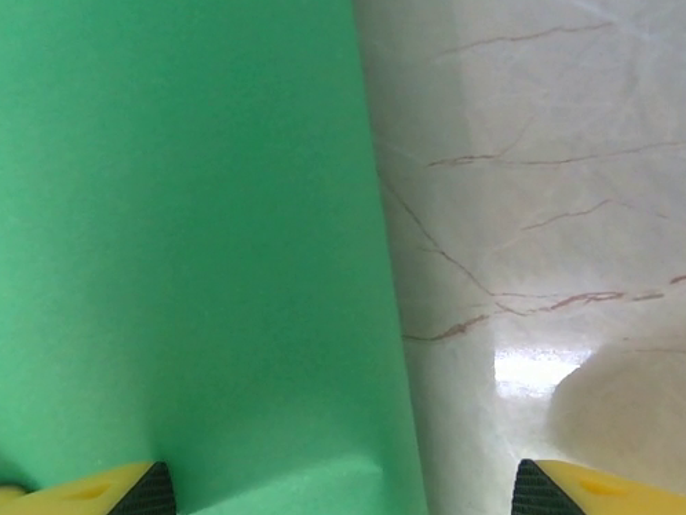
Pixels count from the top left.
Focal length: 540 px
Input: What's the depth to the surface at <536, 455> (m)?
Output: Looks like 0.101 metres.
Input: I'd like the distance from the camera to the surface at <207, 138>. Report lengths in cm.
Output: Around 8.6 centimetres.
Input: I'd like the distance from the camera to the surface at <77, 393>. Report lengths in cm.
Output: Estimated at 9.8 centimetres.
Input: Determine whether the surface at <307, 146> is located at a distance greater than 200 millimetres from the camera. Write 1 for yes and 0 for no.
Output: 0
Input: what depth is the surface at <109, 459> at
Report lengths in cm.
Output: Roughly 10.0 centimetres.
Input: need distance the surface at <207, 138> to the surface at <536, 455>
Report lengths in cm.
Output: Approximately 8.2 centimetres.
